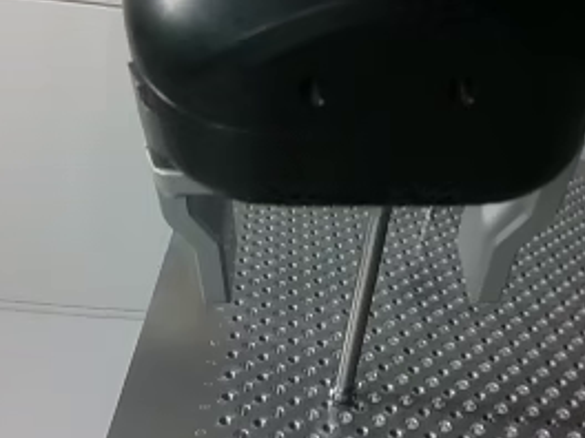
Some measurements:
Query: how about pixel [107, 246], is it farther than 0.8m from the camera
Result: Yes.
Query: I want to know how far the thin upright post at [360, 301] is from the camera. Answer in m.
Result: 0.374
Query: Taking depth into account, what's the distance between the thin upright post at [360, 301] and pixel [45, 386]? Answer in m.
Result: 1.119
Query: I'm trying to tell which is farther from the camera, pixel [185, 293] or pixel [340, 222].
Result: pixel [340, 222]
